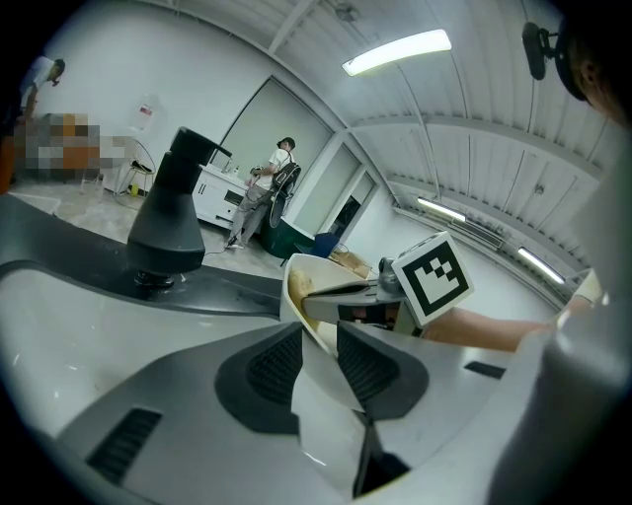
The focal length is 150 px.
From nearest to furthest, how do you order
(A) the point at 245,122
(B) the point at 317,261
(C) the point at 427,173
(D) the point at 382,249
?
(B) the point at 317,261 → (A) the point at 245,122 → (C) the point at 427,173 → (D) the point at 382,249

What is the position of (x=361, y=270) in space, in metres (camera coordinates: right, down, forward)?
(0.822, 0.384, 2.763)

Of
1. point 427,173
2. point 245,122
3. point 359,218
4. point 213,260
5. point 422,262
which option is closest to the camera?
point 422,262

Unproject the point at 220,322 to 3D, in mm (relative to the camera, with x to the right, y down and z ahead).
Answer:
(-127, 93, 161)

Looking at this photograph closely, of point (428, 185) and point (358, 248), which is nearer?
point (428, 185)

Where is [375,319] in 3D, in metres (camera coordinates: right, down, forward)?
(0.061, 0.073, 0.145)

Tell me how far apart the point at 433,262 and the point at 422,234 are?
4.790 m

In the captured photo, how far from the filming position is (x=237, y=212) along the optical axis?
1.784 metres

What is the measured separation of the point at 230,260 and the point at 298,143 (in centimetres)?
230.7

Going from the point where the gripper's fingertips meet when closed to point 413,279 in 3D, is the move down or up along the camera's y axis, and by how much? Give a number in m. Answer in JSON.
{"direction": "up", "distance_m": 0.027}

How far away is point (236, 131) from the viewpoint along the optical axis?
1761 millimetres

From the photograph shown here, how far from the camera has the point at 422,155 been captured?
2.084m

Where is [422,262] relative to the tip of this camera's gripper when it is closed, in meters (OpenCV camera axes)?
(0.086, -0.042, 0.010)

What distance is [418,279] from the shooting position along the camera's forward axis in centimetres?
11.9

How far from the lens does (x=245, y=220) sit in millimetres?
1835

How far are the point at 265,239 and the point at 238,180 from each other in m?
1.024

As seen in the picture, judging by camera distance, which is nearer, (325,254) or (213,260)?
(213,260)

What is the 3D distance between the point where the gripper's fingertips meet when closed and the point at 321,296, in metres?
0.097

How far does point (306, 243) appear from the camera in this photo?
239.4 cm

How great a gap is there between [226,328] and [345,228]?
407.9cm

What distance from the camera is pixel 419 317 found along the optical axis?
0.379 feet

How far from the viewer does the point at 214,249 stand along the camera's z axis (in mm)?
1569

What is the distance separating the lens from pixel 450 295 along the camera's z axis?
107 mm

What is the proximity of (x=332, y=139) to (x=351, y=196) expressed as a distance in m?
1.493

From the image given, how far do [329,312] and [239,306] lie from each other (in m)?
0.136

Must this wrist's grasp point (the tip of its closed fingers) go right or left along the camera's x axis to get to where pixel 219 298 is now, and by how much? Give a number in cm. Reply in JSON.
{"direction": "left", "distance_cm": 15.3}

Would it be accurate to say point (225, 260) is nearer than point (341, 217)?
Yes
